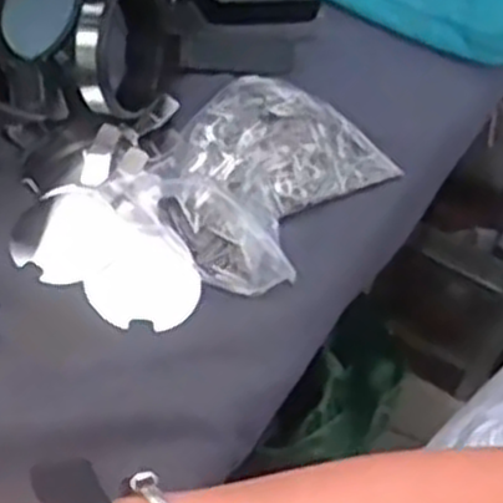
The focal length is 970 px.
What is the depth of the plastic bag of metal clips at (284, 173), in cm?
51.2
